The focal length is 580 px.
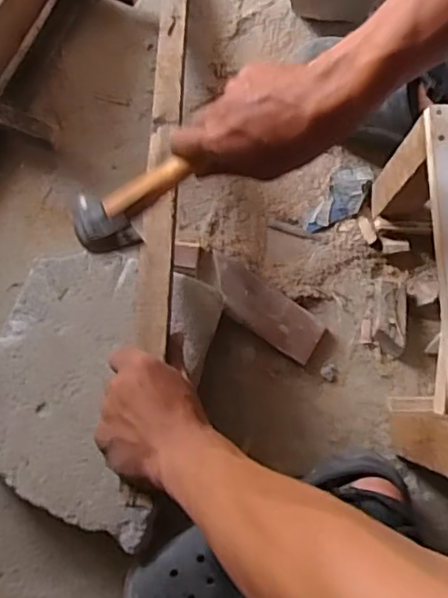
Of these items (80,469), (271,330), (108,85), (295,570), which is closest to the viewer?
(295,570)

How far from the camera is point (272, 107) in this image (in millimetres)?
391

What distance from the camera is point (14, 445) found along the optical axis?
57.1 cm

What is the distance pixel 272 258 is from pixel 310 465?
0.223 m

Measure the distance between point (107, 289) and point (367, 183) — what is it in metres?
0.320

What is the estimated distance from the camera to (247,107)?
1.295 ft

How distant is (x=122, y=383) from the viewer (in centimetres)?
48.4

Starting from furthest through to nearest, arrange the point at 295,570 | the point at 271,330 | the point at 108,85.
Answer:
the point at 108,85 > the point at 271,330 > the point at 295,570

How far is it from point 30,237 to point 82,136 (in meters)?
0.138

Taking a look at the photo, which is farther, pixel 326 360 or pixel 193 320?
pixel 326 360

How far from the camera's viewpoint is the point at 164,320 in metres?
0.530

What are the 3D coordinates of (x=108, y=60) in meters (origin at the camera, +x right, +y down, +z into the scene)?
(-0.148, -0.306, 0.713)

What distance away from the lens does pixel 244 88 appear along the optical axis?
15.85 inches

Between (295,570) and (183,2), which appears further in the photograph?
(183,2)

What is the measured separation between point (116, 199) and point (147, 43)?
37.2 centimetres

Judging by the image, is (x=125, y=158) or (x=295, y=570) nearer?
(x=295, y=570)

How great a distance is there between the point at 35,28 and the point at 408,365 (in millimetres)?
611

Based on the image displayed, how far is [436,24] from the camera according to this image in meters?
0.317

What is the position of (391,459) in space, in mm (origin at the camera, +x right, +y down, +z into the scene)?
(173, 162, 629)

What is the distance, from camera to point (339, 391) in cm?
64.5

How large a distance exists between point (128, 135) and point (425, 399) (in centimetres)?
45.1

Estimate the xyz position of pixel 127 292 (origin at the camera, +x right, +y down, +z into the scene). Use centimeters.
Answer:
(-9.6, -0.9, 58.7)

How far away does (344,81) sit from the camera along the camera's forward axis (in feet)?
1.192
